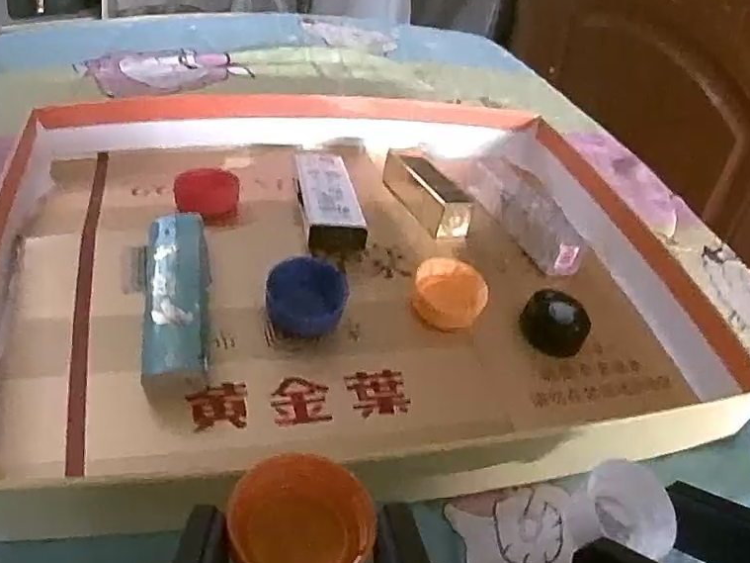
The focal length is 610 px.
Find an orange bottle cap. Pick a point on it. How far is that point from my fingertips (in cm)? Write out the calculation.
Where the fingertips would meet: pixel (302, 523), depth ≈ 13.1 cm
Orange bottle cap: pixel (299, 545), depth ≈ 11.6 cm
Forward = object depth - fingertip depth = 11.6 - 13.1 = -1.5 cm
Right of the fingertips ≈ -0.1 cm
Down from the fingertips ≈ 0.1 cm
Total distance = sqrt(forward^2 + right^2 + down^2) = sqrt((-1.5)^2 + (-0.1)^2 + 0.1^2) = 1.5 cm
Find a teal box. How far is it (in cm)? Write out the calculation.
Location: (173, 307)
Edge pixels: (145, 303), (208, 304)
Size in the image = sqrt((208 - 145)^2 + (304 - 303)^2) = 63 px
Physical size ≈ 2.3 cm
Distance from the camera = focal length * physical size / size in the image = 610 * 2.3 / 63 = 22.3 cm
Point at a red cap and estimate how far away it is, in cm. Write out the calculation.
Location: (206, 189)
Edge pixels: (173, 196), (239, 196)
Size in the image = 239 - 173 = 66 px
Physical size ≈ 3.0 cm
Distance from the camera = focal length * physical size / size in the image = 610 * 3.0 / 66 = 27.7 cm
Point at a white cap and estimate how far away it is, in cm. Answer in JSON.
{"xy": [630, 516], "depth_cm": 13.8}
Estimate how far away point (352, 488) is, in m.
0.121
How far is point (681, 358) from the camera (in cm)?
24.1
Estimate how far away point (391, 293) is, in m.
0.243
